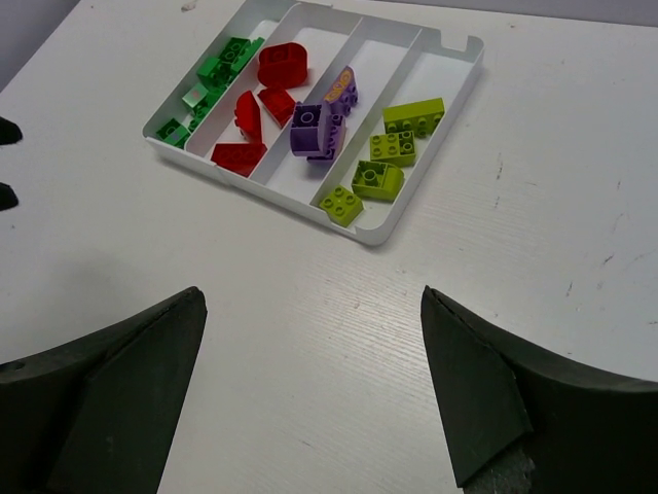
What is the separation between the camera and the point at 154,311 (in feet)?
0.380

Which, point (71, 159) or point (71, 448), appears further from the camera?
point (71, 159)

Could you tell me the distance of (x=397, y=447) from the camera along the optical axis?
1.076ft

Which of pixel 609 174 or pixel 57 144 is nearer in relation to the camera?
pixel 609 174

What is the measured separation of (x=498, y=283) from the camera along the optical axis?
0.363 m

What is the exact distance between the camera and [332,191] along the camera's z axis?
1.380 ft

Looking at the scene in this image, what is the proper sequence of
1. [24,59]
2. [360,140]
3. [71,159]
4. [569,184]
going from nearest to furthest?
[569,184], [360,140], [71,159], [24,59]

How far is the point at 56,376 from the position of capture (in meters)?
0.070

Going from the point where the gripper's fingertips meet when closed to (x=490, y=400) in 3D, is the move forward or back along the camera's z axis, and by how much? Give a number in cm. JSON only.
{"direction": "back", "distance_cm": 6.2}

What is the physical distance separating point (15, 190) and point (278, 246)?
0.432 meters

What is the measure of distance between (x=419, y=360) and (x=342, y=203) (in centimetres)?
17.0

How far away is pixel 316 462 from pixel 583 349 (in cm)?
24.0

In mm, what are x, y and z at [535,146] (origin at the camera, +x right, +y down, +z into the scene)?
(211, -109, 410)

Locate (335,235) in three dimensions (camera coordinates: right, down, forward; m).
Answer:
(0.007, -0.019, 0.423)

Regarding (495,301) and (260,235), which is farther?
(260,235)

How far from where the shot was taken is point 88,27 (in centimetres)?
71.5

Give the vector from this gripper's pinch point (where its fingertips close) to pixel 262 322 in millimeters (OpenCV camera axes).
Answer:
(-60, 53, 252)

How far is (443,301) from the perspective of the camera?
5.07 inches

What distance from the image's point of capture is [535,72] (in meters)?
0.447

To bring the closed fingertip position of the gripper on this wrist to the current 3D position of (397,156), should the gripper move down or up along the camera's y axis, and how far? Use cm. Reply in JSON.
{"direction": "up", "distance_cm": 11.7}

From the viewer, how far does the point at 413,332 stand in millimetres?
362

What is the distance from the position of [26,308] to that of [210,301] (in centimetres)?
24.9

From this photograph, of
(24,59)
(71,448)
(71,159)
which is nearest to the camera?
(71,448)

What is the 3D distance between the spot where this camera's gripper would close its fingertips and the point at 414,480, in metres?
0.244

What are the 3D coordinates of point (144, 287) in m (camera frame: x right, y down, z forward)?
(-0.209, 0.039, 0.453)

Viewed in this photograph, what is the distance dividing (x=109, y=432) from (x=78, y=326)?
17.30 inches

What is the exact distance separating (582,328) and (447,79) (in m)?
0.307
